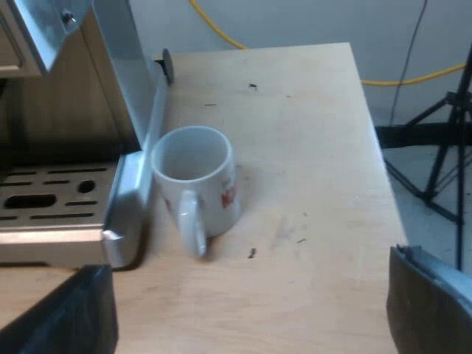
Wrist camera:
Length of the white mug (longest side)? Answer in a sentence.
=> The length of the white mug is about 12.2 centimeters.
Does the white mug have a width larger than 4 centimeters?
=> yes
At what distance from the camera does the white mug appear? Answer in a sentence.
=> Relative to the camera, the white mug sits at a depth of 50.3 centimeters.
